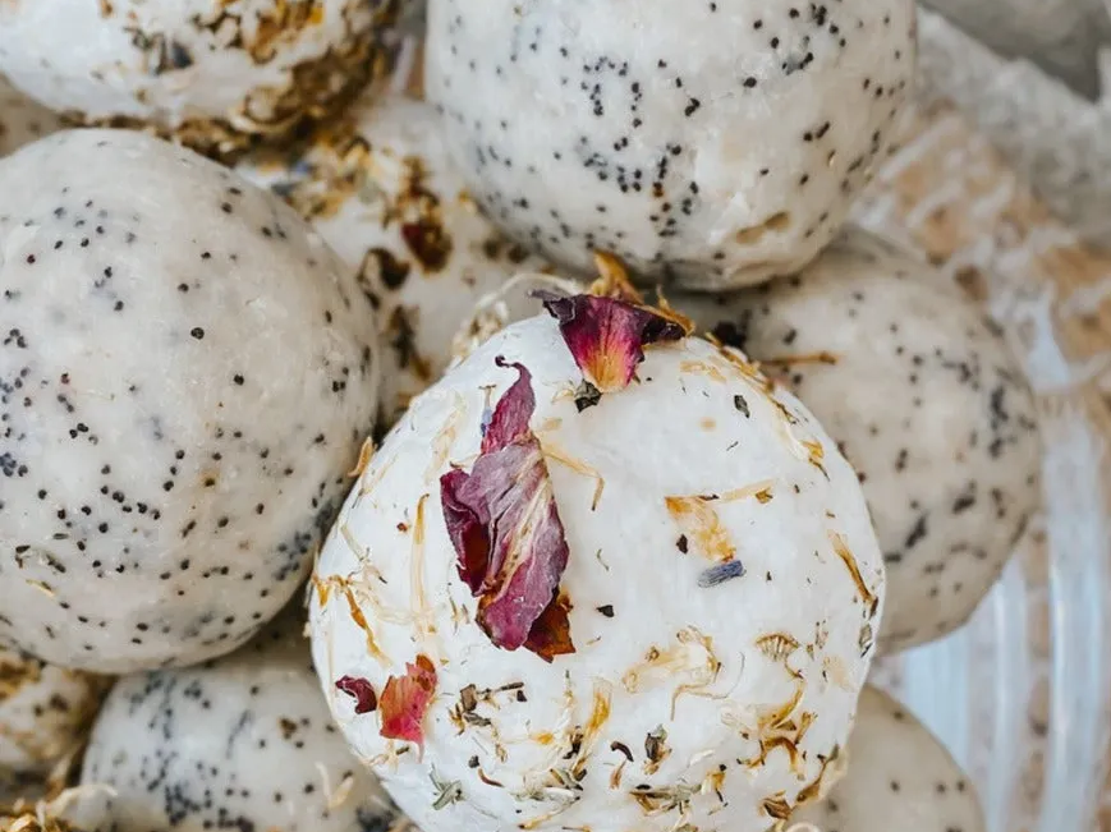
- Looking at this photo, what's the depth of the soap ball with rose petal at (601,598)? A rough figure will do.
- Maybe 9 inches.
- Give an estimate of the overall length of the dried rose petal at (510,532). A rough figure will do.
- Around 1 inch, longest side.
